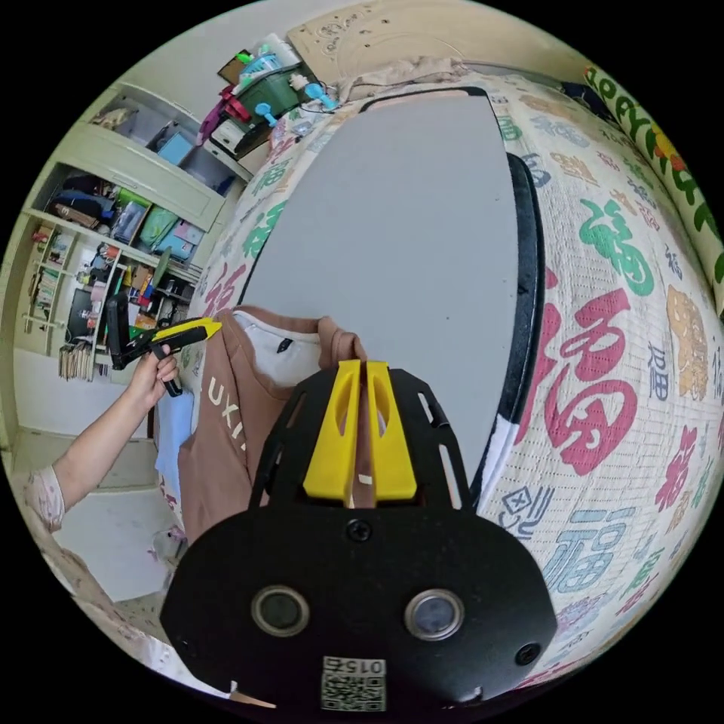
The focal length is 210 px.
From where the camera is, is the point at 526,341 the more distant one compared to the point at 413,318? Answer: nope
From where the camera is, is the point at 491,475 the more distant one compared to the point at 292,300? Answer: nope
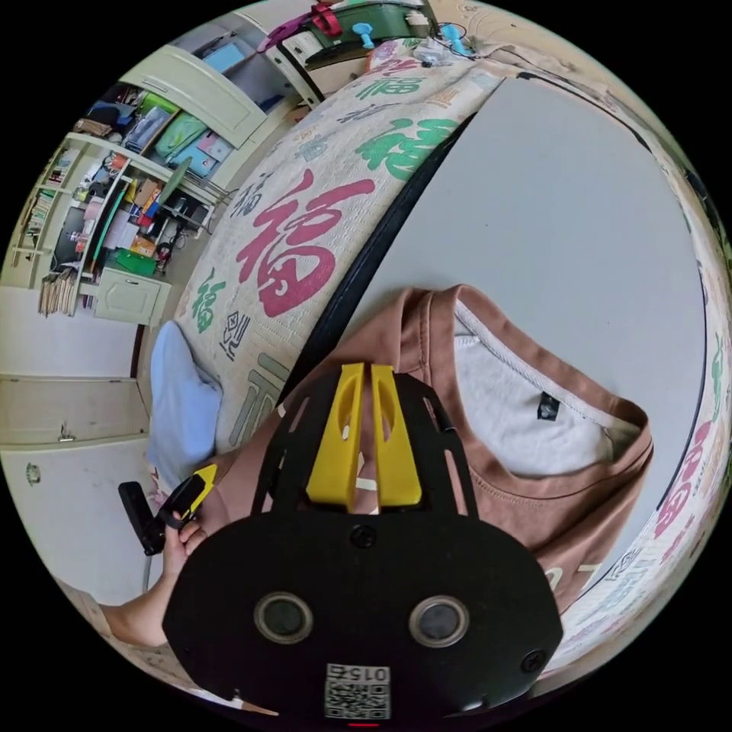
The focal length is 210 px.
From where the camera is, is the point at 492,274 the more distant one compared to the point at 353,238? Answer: nope
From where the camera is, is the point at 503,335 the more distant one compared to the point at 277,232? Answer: nope
